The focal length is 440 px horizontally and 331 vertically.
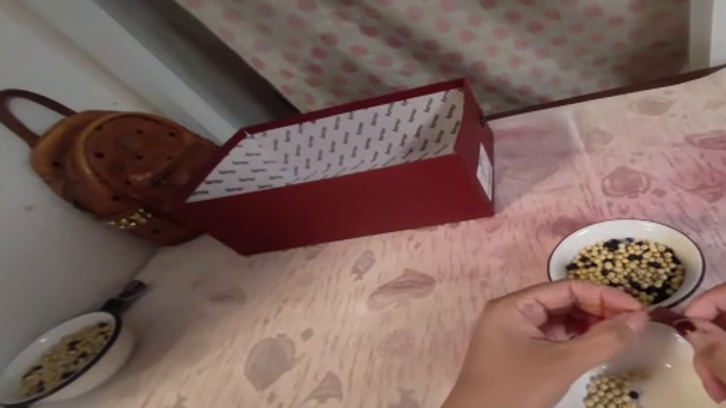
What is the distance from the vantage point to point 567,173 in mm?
449

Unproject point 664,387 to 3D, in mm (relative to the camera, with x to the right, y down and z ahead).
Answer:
(187, 156, 234)

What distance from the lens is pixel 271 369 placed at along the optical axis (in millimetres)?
427

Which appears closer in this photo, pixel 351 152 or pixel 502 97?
pixel 351 152

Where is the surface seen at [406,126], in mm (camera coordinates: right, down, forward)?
(61, -138, 605)

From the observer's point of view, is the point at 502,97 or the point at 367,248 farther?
the point at 502,97

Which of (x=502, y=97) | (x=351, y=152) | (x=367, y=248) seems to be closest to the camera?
(x=367, y=248)

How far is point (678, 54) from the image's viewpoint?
0.593m

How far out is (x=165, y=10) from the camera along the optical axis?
88.0cm

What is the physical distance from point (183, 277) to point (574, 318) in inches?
19.69

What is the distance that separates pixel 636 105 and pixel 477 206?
29.4 centimetres

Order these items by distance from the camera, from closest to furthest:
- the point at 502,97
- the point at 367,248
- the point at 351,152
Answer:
1. the point at 367,248
2. the point at 351,152
3. the point at 502,97

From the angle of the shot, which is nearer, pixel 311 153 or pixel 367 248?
pixel 367 248

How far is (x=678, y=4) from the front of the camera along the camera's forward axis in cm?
52.9

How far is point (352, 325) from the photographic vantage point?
0.422m

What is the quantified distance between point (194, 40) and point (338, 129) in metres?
0.443

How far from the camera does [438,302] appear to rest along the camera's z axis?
393 mm

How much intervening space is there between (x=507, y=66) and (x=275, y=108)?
497mm

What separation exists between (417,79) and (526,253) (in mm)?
515

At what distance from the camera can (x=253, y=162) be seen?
2.214 feet

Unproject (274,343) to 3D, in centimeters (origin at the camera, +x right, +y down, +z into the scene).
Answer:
(-7.6, 17.3, 45.3)

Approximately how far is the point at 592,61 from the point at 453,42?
0.243 meters

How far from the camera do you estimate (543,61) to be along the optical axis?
27.45 inches
